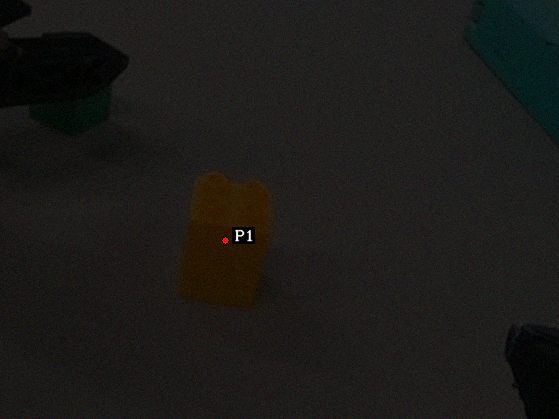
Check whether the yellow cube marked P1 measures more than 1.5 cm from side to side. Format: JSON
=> {"result": true}
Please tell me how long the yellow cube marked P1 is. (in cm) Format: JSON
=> {"result_cm": 5}
